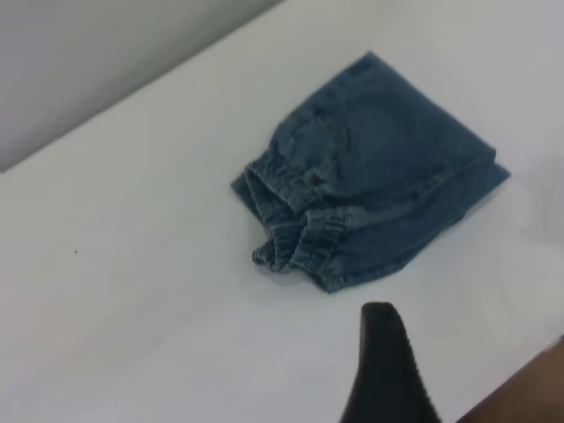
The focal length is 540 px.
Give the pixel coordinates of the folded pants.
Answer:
[379, 167]

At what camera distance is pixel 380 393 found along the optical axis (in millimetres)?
89
